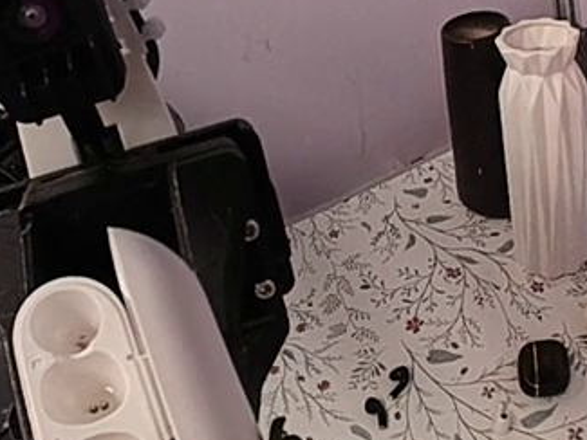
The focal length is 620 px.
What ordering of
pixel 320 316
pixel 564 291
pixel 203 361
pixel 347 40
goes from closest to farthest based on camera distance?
1. pixel 203 361
2. pixel 564 291
3. pixel 320 316
4. pixel 347 40

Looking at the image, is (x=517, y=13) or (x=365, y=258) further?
(x=517, y=13)

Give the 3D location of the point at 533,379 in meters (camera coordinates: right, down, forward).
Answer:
(0.198, 0.134, 0.475)

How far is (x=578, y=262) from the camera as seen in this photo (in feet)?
1.847

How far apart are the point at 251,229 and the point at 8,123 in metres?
0.202

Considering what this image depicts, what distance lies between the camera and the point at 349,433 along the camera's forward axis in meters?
0.511

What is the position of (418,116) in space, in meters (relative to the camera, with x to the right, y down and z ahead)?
(0.173, -0.141, 0.834)

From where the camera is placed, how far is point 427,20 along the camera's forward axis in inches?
30.09

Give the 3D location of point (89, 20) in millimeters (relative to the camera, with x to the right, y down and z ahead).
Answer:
(-51, -50, 143)

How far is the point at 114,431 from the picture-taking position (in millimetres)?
98

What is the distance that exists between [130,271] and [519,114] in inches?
17.26

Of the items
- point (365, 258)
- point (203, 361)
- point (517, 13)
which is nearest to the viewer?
point (203, 361)

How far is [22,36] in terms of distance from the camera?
139mm

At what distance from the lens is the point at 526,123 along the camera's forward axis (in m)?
0.478

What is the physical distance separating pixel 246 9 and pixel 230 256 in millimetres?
594

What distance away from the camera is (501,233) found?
646 millimetres

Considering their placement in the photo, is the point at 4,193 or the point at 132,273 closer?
the point at 132,273

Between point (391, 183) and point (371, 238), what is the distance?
0.104m

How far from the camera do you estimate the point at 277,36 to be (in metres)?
0.713

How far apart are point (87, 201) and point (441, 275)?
507 mm

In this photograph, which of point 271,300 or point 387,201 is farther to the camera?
point 387,201

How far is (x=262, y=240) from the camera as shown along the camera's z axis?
0.190m

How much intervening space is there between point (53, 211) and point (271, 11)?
0.582 meters
